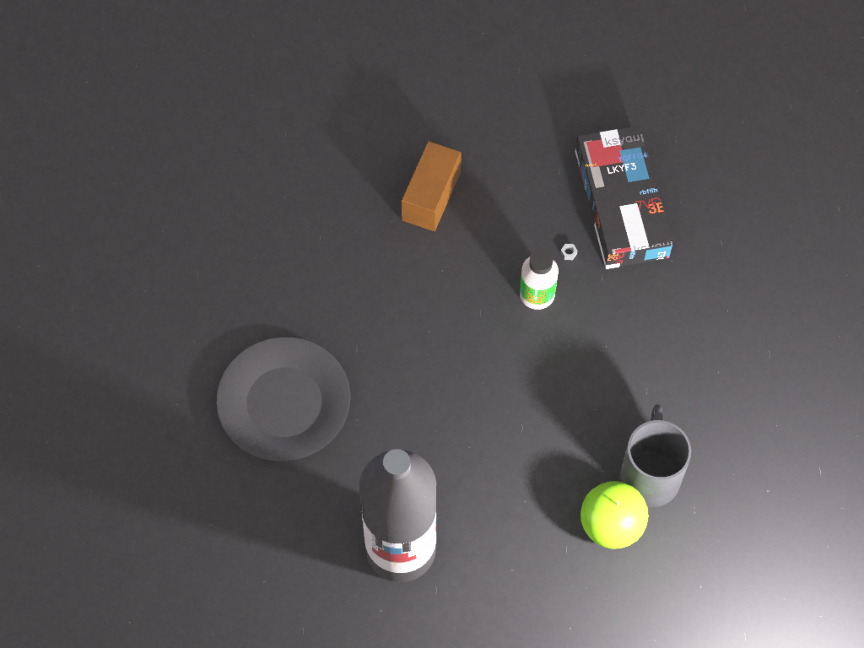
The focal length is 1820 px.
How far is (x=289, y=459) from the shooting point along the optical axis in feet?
7.586

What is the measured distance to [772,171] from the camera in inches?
98.71

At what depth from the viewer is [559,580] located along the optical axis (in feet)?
7.425

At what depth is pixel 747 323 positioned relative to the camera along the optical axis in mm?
2411

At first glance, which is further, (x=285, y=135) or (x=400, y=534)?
(x=285, y=135)

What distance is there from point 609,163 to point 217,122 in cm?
55.0

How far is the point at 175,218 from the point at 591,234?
1.858ft

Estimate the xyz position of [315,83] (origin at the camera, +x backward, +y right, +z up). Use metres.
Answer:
(-2.567, -0.165, 0.340)

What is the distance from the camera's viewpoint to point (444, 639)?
7.322 ft

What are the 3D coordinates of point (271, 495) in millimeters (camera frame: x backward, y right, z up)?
(-2310, -204, -218)

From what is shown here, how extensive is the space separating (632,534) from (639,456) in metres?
0.134

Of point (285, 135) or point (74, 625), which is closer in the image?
point (74, 625)

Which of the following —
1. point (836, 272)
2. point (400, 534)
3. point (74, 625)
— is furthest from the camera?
point (836, 272)

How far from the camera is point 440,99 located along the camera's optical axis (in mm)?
2555

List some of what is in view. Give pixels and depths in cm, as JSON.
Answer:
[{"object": "mug", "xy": [656, 460], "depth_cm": 232.6}]

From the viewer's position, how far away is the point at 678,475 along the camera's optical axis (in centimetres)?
221.7

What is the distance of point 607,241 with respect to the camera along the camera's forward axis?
7.913 ft

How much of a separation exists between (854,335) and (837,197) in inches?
8.19
